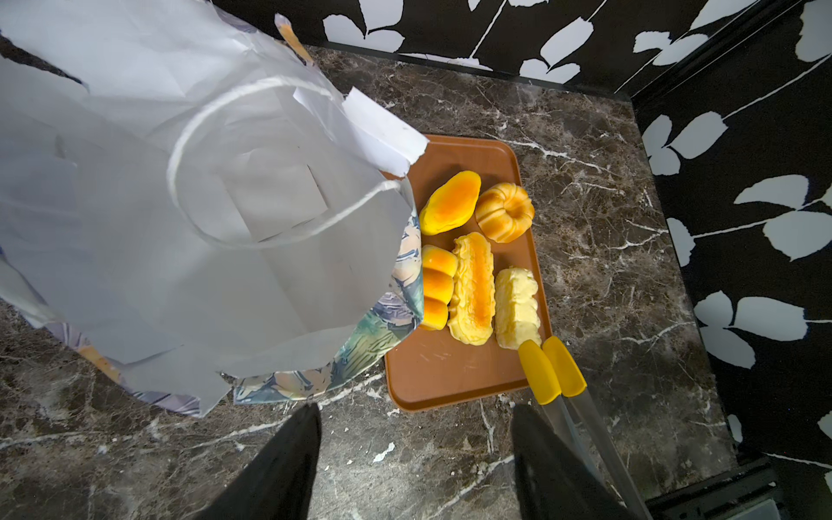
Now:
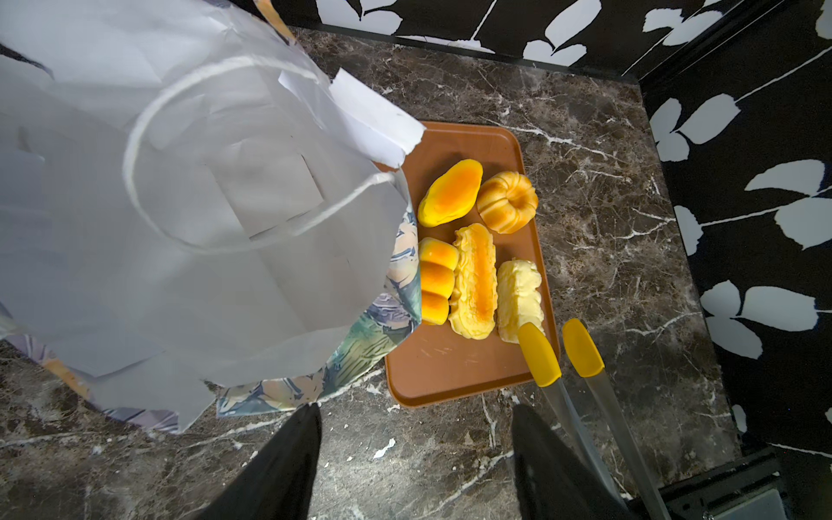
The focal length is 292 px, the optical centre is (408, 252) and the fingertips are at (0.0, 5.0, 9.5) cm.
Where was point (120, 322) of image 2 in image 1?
[141, 318]
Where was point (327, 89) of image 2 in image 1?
[340, 105]
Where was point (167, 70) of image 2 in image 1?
[191, 86]
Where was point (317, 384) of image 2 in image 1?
[325, 376]
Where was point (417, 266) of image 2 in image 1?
[420, 267]
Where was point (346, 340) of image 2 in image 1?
[353, 336]
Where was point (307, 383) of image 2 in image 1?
[316, 376]
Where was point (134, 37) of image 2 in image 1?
[163, 56]
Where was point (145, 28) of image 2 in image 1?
[174, 48]
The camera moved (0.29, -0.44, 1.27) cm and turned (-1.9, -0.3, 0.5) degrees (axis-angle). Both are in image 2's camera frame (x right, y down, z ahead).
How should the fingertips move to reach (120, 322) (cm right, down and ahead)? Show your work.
Same point in image 1: (141, 318)
Lens distortion: small
With the camera's turn undone = (141, 318) rotated by (1.9, 0.3, -0.5) degrees = (146, 310)
Parallax in x = 146 − 120 = 26 px
Pixels from centre = 146 − 408 = -262 px
Depth = (focal length × move right − pixels from centre × move ahead) ÷ parallax = (292 × 0.29 − (-262) × 1.27) ÷ 26 = (84.68 − (-332.74)) ÷ 26 = 417.42 ÷ 26 = 16.1 cm
Right of the camera ≈ -15.9 cm
Down from the camera ≈ 3.7 cm
Offset = (right, down, depth) − fingertips = (-15.9, 3.7, 16.1) − (0.0, 5.0, 9.5) = (-15.9, -1.3, 6.6) cm
Between the fingers? no
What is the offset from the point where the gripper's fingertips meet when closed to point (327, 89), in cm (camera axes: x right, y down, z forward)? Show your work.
Same point in image 1: (340, 105)
Lens distortion: small
With the camera's turn undone = (340, 105) rotated by (1.9, 0.3, -0.5) degrees = (339, 93)
Parallax in x = 339 − 327 = 12 px
Pixels from centre = 339 − 408 = -69 px
Depth = (focal length × move right − pixels from centre × move ahead) ÷ parallax = (292 × 0.29 − (-69) × 1.27) ÷ 12 = (84.68 − (-87.63)) ÷ 12 = 172.31 ÷ 12 = 14.4 cm
Right of the camera ≈ -3.9 cm
Down from the camera ≈ -7.6 cm
Offset = (right, down, depth) − fingertips = (-3.9, -7.6, 14.4) − (0.0, 5.0, 9.5) = (-3.9, -12.6, 4.9) cm
Between the fingers? no
